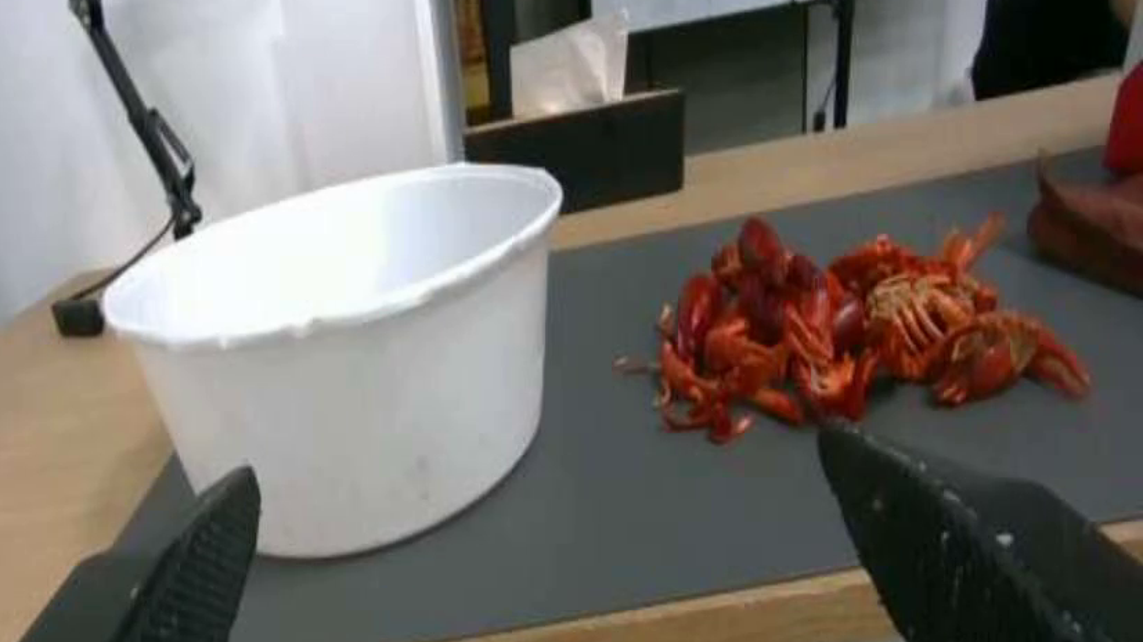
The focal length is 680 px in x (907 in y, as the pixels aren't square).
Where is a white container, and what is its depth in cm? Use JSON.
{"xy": [338, 339], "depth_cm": 24.5}
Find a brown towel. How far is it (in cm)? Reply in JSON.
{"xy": [1085, 228], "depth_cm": 41.2}
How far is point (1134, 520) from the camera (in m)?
0.257
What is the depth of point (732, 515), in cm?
29.1
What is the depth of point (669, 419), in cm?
35.5
